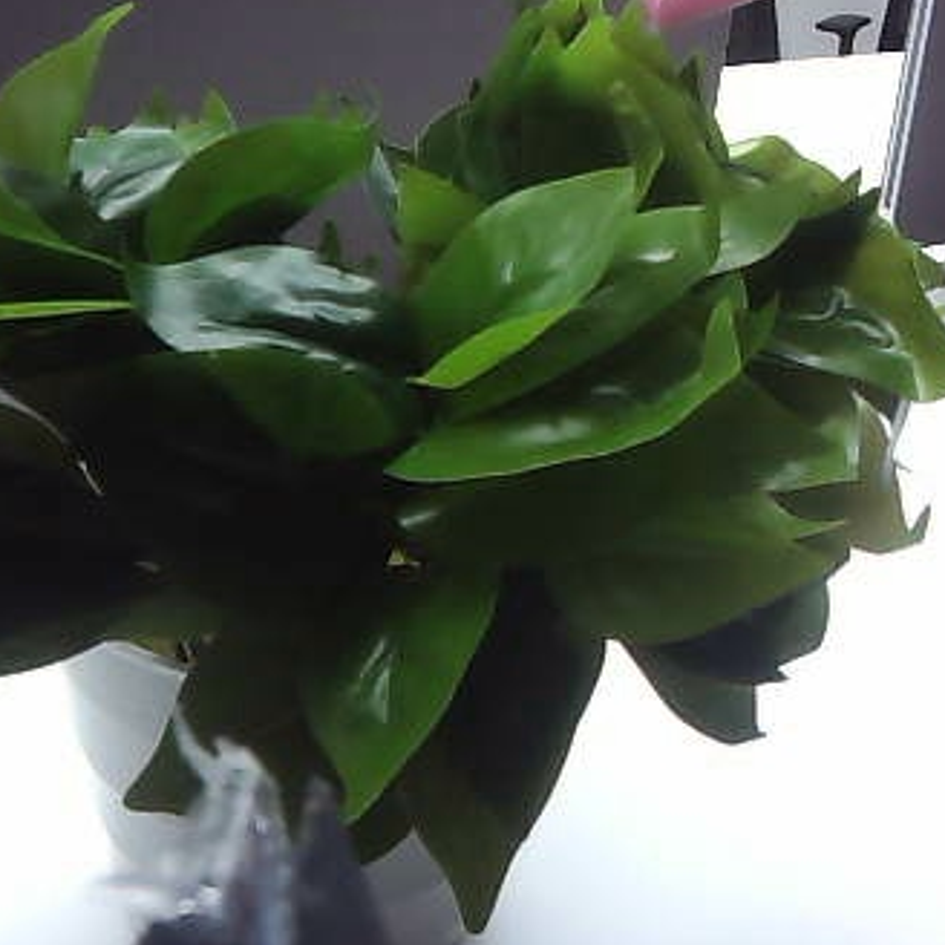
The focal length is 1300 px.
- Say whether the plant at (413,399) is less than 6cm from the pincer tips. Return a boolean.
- False
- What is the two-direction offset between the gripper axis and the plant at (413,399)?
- Right by 0.9cm, down by 5.6cm
